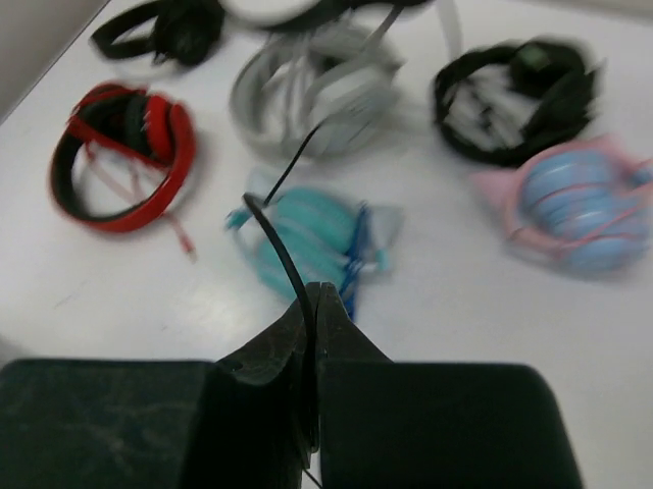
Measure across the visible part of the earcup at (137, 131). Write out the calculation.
Real span ≈ 6.7 cm
Edges: (134, 95), (139, 153)
Apparent span = √((139 - 134)² + (153 - 95)²) = 58 px
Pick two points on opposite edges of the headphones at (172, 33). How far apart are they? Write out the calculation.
Real span ≈ 17.8 cm
Edges: (94, 33), (220, 33)
Apparent span = 220 - 94 = 126 px
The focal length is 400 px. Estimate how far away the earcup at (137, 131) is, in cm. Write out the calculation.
Distance = focal length × real span / apparent span = 400 × 6.7 / 58 = 46.2 cm
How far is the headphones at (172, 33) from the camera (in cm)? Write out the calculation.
Distance = focal length × real span / apparent span = 400 × 17.8 / 126 = 56.5 cm
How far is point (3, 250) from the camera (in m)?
0.485
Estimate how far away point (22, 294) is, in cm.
45.9
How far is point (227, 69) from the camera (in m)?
0.569
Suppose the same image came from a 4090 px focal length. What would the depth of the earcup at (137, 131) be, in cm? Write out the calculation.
Distance = focal length × real span / apparent span = 4090 × 6.7 / 58 = 472.5 cm
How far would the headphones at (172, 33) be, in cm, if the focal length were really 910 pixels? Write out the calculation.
Distance = focal length × real span / apparent span = 910 × 17.8 / 126 = 128.6 cm
